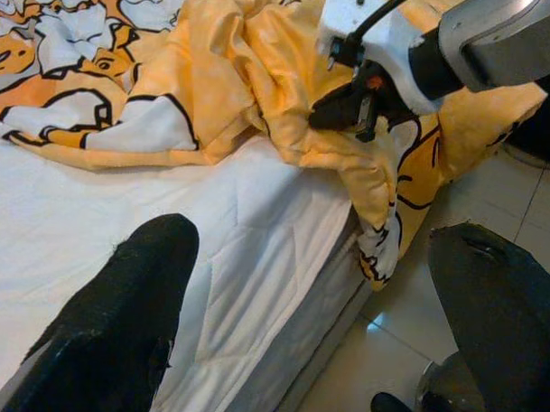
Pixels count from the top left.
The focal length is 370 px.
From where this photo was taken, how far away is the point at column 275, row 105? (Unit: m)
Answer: The point at column 275, row 105 sits about 0.332 m away.
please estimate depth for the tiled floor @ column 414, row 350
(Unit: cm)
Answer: Roughly 84.0 cm from the viewpoint.
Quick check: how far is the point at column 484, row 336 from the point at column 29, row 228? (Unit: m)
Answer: 0.363 m
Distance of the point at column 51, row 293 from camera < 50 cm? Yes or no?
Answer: Yes
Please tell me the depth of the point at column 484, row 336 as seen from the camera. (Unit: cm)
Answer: The depth is 7.5 cm.
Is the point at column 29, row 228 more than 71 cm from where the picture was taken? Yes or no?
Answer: No
